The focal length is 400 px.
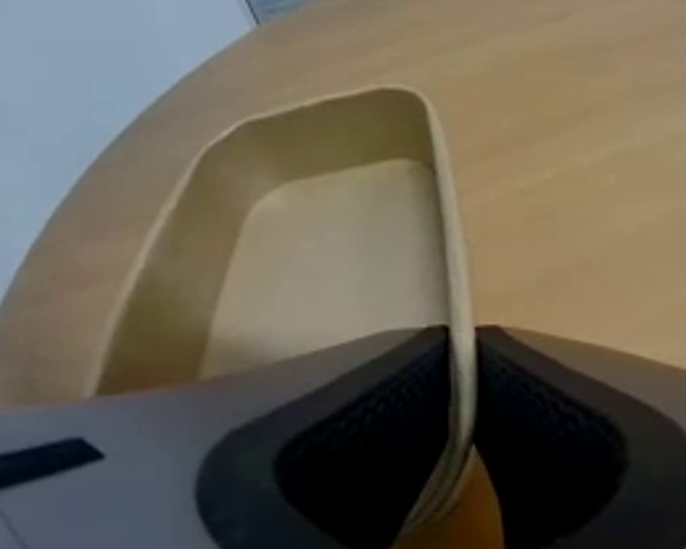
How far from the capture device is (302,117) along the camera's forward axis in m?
0.171

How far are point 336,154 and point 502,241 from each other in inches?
3.29

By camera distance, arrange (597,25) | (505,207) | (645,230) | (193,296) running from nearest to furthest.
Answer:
(645,230), (505,207), (193,296), (597,25)

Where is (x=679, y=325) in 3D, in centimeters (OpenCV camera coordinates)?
(10.0, 2.4, 10.0)

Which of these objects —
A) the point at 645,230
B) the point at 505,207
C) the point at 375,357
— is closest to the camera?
the point at 375,357

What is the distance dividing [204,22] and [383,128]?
3.143 ft

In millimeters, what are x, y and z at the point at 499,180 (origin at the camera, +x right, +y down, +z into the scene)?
(68, -39, 164)

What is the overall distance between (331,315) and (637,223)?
0.396 ft

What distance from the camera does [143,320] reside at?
16.5cm

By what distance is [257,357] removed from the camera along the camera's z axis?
0.555ft

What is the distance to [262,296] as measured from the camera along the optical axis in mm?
173

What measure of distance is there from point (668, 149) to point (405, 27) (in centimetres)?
27.2

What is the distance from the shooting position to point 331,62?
0.317 m

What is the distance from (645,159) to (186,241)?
200mm

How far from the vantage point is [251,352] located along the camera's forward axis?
0.171 meters

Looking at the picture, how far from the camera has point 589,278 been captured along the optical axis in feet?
0.405

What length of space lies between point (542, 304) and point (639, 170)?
0.076 m

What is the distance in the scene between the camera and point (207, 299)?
179mm

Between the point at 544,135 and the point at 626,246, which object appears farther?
the point at 544,135

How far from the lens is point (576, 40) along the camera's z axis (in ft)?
0.656

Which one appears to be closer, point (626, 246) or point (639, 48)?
point (626, 246)

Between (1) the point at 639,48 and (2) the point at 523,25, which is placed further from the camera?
(2) the point at 523,25

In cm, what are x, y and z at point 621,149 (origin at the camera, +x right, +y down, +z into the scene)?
(12.2, -4.9, 14.2)
